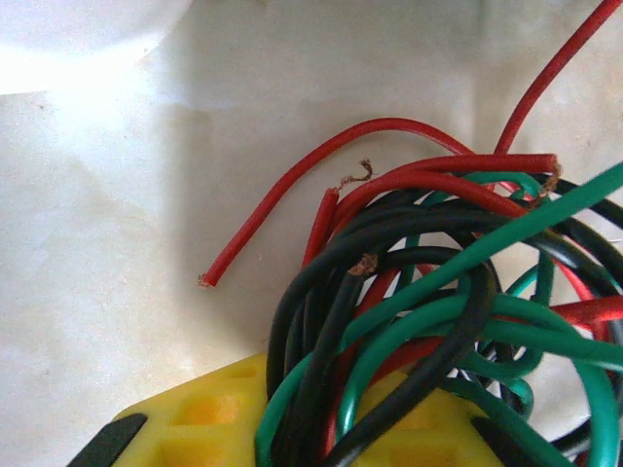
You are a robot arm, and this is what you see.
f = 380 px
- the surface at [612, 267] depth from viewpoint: 64 mm
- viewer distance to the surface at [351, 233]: 69 mm
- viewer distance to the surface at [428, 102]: 110 mm
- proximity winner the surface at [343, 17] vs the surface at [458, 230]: the surface at [458, 230]
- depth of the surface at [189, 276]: 92 mm
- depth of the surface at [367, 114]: 105 mm
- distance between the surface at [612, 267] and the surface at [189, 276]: 85 mm
